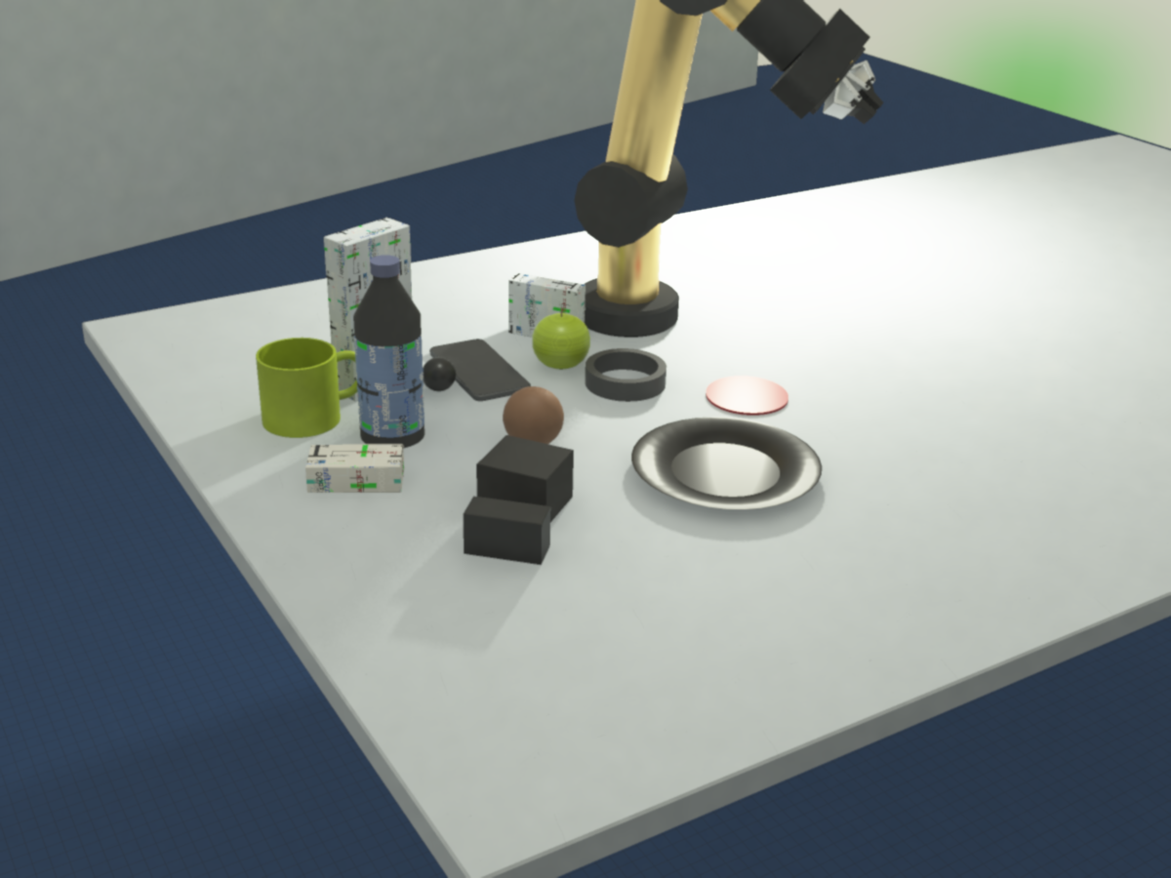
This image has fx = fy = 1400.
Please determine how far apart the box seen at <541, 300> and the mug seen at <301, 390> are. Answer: distance from the box seen at <541, 300> to the mug seen at <301, 390> is roughly 0.37 metres
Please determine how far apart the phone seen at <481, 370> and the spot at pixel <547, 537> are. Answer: distance from the phone seen at <481, 370> to the spot at pixel <547, 537> is roughly 0.39 metres
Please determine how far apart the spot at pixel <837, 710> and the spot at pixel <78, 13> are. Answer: distance from the spot at pixel <837, 710> to the spot at pixel <78, 13> is roughly 3.87 metres
